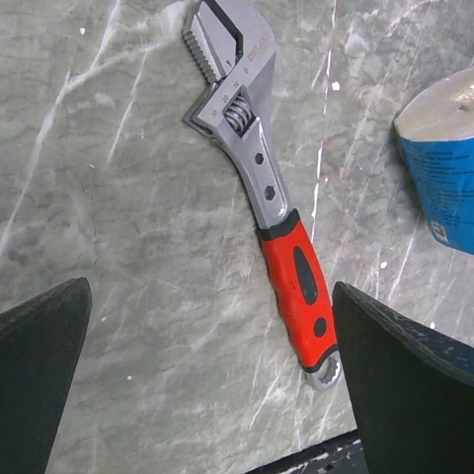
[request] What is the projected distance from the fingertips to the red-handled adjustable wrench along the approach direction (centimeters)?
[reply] roughly 12.9 cm
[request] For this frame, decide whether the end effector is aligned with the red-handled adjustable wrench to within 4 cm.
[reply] yes
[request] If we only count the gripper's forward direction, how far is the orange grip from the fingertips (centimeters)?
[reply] roughly 6.5 cm
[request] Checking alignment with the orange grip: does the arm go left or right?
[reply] right
